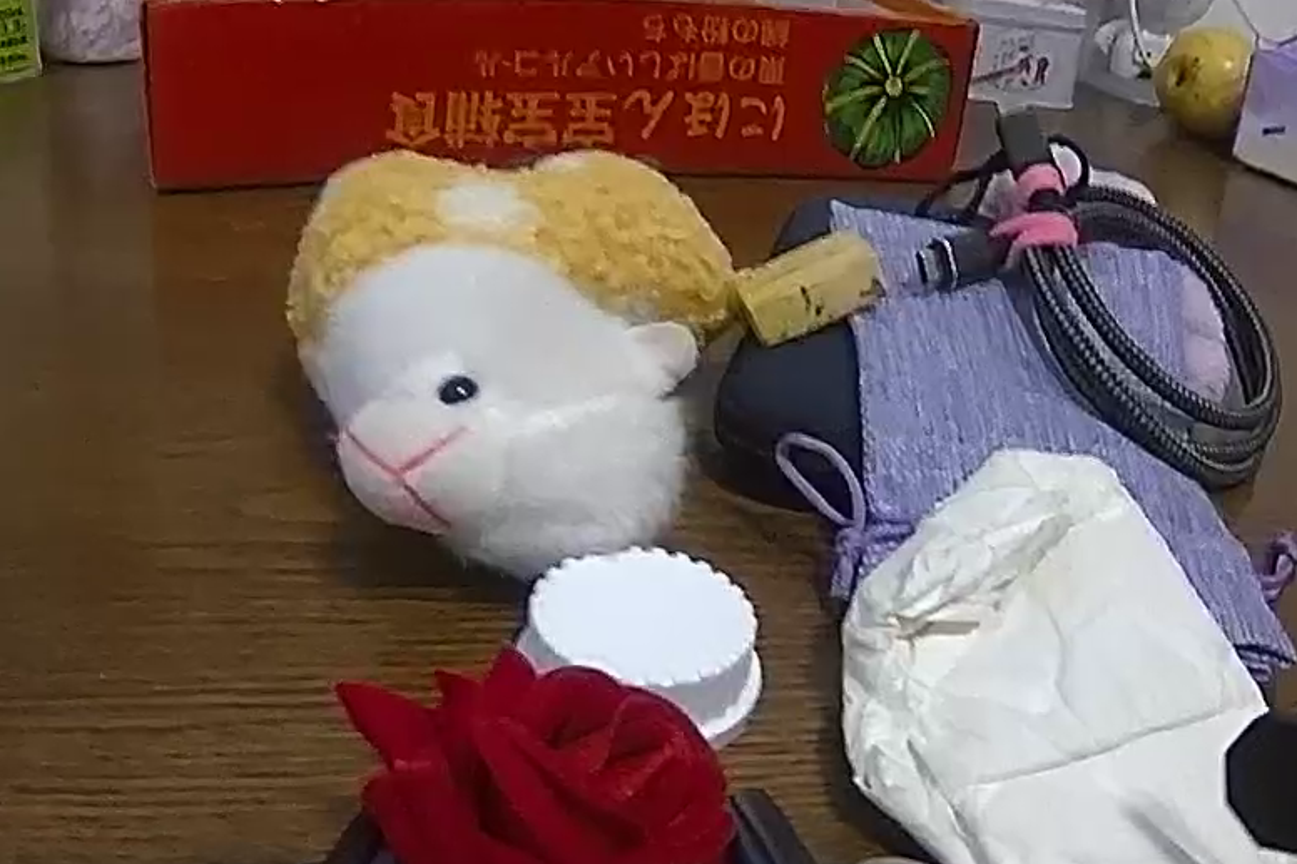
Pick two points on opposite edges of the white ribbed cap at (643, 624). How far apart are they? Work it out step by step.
Actual size ≈ 4.0 cm
Edge pixels: (540, 580), (761, 676)
Size in the image = √((761 − 540)² + (676 − 580)²) = 241 px
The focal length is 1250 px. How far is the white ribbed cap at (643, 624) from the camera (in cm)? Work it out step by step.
Distance = focal length × actual size / size in the image = 1250 × 4.0 / 241 = 20.7 cm
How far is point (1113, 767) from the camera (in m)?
0.182
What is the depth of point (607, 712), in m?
0.141
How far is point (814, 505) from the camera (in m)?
0.238
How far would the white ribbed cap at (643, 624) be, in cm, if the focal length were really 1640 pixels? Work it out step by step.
Distance = focal length × actual size / size in the image = 1640 × 4.0 / 241 = 27.2 cm
